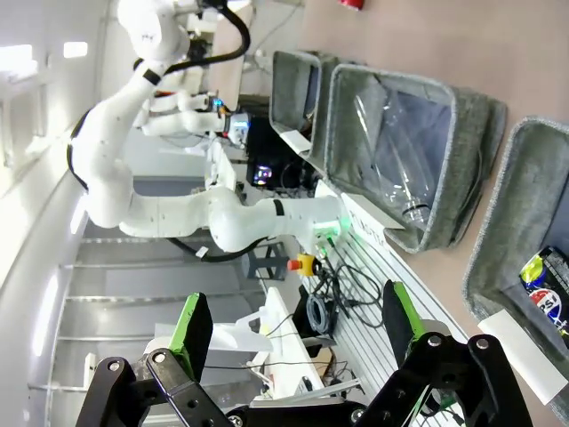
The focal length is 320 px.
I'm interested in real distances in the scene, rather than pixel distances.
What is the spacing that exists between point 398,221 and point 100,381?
1.604 ft

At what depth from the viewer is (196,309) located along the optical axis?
0.128m

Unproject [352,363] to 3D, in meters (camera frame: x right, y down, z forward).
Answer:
(0.209, 0.444, 0.926)

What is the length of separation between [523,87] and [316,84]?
0.593 metres

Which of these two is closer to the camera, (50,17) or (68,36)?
(50,17)

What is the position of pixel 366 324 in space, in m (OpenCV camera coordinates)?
(0.231, 0.294, 0.867)

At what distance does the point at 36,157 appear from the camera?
2.735 m

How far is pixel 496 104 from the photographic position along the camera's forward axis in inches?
13.34

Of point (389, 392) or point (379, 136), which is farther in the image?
point (379, 136)

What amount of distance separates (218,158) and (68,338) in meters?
2.435

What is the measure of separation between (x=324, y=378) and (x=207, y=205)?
0.699 meters

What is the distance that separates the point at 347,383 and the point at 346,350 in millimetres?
111

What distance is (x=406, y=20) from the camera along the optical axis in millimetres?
484

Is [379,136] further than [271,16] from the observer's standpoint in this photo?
No

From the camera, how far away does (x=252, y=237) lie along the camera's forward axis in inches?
37.29

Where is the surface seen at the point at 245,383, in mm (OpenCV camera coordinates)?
(-360, 1502, 2712)

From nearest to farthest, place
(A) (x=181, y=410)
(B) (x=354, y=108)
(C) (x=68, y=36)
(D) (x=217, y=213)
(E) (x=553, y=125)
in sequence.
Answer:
1. (A) (x=181, y=410)
2. (E) (x=553, y=125)
3. (B) (x=354, y=108)
4. (D) (x=217, y=213)
5. (C) (x=68, y=36)

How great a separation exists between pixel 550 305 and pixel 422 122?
0.338 metres

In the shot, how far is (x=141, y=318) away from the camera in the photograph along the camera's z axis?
336.4 cm

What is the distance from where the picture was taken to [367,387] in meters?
0.848

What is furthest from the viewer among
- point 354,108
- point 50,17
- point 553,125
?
point 50,17

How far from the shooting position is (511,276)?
328 millimetres

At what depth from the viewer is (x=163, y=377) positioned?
89mm
